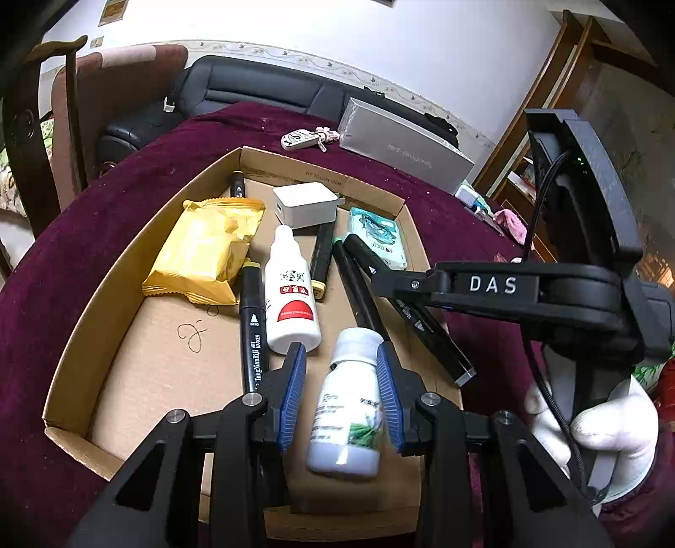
What's the distance from my viewpoint to the shallow brown cardboard tray at column 127, row 270?
=> ~107 millimeters
Give a pixel on the crumpled yellow packet, and its distance along the optical axis in mm.
=> column 203, row 253, 129 millimeters
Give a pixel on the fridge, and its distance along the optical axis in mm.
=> I'd need a view that shows the fridge, and this one doesn't.
How big is the depth gap between point column 454, row 171 and point column 139, row 340?
=> ~368 millimeters
So how much further back is the white red-labelled dropper bottle at column 291, row 295 than point column 290, row 506, then?
=> ~49 millimeters
Let me know the depth of point column 212, row 387.
=> ~115 millimeters
